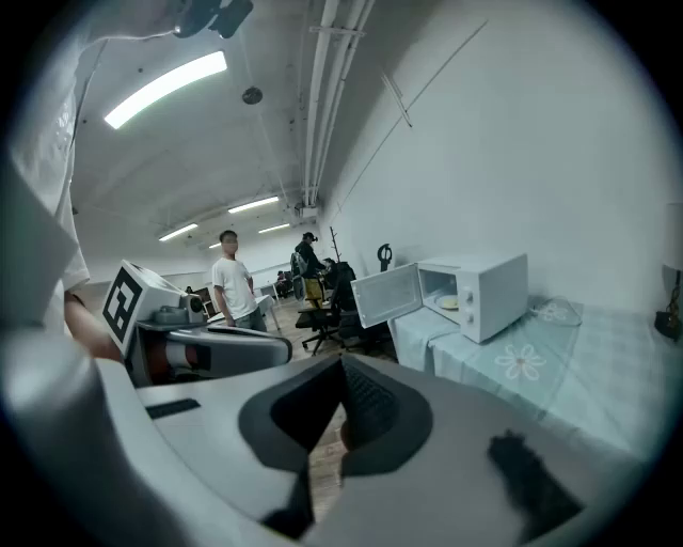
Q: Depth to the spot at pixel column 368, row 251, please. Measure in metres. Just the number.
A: 2.38
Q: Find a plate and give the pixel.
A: column 449, row 301
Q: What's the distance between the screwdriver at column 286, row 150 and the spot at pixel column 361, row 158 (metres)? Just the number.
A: Not in this picture.
